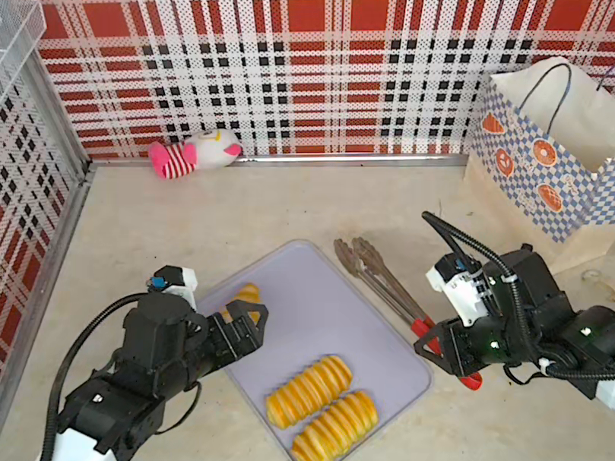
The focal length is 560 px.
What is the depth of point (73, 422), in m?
0.531
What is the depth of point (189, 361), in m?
0.653
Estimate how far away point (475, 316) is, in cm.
69.9
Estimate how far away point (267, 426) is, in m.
0.856
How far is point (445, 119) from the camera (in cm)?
122.5
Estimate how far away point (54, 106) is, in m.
1.119
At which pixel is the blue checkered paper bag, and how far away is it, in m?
(559, 149), 0.880 m
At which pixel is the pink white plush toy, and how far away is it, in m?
(169, 160), 1.151 m
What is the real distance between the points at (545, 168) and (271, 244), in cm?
51.8
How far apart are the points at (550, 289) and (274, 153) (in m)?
0.801
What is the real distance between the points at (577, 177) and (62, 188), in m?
1.028
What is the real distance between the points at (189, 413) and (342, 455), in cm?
26.9
